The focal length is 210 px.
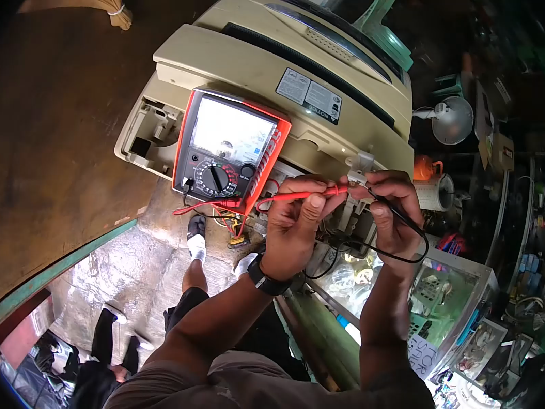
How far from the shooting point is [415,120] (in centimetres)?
134.6

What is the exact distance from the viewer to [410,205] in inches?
7.91

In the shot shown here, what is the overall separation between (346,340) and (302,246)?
683 mm

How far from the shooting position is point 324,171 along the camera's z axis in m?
0.326

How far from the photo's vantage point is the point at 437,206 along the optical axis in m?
1.176

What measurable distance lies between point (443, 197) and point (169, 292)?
2.128 meters

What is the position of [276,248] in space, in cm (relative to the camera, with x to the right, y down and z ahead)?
(0.5, 5.3, 25.1)

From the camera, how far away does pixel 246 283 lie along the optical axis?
279 millimetres

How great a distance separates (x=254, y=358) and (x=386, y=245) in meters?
0.379

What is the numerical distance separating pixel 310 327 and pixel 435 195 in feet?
4.048

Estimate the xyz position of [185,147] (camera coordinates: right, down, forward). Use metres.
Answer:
(-0.116, -0.075, 0.255)

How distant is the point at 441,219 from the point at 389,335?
1.689 m

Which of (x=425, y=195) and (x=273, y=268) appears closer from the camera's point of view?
(x=273, y=268)

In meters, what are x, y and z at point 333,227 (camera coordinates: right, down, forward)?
(0.113, 0.044, 0.376)

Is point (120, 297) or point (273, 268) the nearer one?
point (273, 268)

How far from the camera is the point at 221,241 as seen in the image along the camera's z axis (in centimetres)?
121.1

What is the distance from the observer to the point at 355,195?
0.251m

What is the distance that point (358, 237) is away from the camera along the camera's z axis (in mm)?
383

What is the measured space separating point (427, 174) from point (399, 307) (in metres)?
1.339

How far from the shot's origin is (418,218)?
0.200 meters
